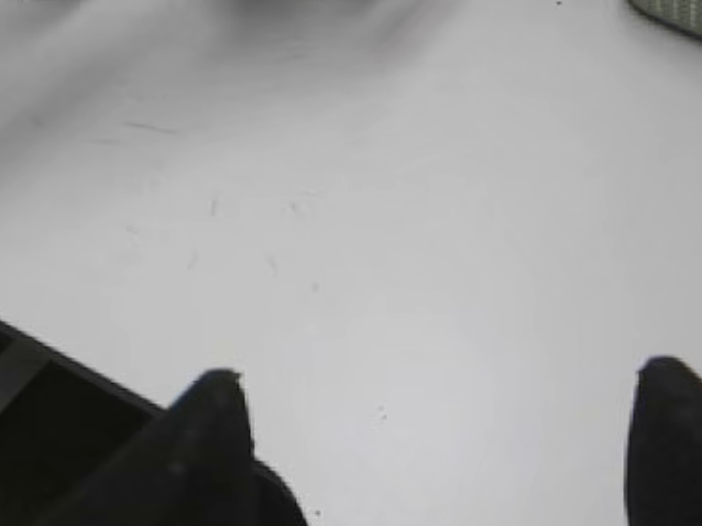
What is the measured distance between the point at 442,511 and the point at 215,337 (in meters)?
0.123

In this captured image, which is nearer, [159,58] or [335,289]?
[335,289]

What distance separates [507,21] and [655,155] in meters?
0.122

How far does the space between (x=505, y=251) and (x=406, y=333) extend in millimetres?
60

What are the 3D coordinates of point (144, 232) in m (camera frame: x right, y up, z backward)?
(-0.094, 0.014, -0.442)

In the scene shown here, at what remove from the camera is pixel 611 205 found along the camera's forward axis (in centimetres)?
42.1

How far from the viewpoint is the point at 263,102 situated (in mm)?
486

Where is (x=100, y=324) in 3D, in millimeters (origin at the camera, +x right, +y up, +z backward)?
(-105, -26, -415)

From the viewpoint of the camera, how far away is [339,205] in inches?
17.27

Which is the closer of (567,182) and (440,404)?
(440,404)

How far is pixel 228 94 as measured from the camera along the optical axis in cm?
49.3

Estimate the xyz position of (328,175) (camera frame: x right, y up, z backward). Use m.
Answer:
(-0.011, 0.042, -0.451)

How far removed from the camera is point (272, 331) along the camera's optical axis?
401mm

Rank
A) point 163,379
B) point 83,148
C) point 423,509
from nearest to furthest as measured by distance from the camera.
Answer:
point 423,509, point 163,379, point 83,148

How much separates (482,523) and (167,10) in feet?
1.127

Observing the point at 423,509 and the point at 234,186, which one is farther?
the point at 234,186

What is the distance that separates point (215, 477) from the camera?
106 mm

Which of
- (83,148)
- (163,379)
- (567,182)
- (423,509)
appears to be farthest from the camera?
(83,148)

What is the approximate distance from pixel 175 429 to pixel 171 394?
29.3 cm

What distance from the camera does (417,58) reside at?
0.496m

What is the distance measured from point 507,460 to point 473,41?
0.244 metres

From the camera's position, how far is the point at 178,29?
529 mm

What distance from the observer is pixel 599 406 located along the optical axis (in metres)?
0.361
